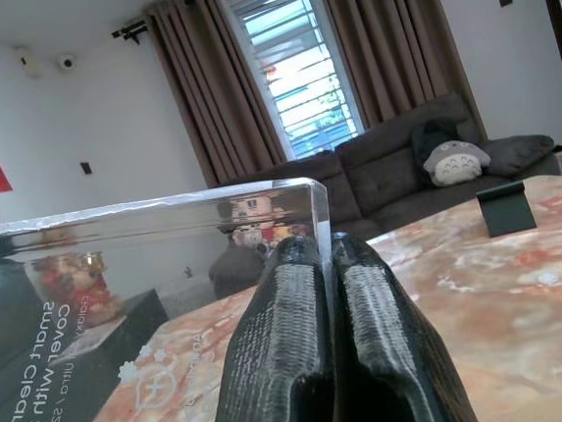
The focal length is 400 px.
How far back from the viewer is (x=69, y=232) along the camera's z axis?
11.5cm

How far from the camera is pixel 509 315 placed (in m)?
0.40

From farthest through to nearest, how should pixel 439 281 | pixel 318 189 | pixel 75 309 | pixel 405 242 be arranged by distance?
pixel 405 242 > pixel 439 281 > pixel 75 309 > pixel 318 189

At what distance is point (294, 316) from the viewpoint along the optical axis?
0.06 metres

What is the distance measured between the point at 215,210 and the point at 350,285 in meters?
0.06

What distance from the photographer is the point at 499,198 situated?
2.096 feet

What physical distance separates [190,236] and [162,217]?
0.01 metres

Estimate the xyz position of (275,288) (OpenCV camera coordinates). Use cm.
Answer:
(-0.1, 1.3, 6.8)

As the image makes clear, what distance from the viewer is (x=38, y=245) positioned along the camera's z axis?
117mm

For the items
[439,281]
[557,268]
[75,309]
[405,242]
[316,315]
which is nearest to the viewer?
[316,315]

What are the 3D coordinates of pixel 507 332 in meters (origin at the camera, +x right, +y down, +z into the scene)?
(0.223, 0.119, 0.379)

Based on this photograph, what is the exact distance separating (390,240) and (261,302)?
76.3 centimetres

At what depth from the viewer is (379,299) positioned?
6.4 centimetres

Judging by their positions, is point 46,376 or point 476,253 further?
point 476,253

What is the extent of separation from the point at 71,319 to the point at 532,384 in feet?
1.11

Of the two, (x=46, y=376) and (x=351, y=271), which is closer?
(x=351, y=271)

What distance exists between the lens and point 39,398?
115mm

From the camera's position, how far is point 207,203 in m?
0.12

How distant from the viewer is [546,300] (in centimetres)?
40.2

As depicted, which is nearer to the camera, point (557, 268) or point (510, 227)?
point (557, 268)

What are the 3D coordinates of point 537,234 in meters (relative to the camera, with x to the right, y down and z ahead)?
(0.372, 0.033, 0.559)
